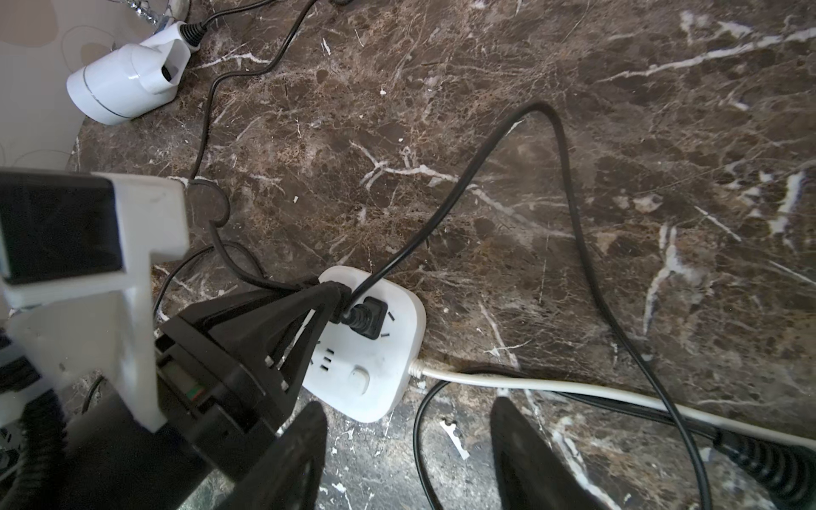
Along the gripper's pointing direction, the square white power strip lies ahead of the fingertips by 90 millimeters.
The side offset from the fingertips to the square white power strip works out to 37 millimeters left.
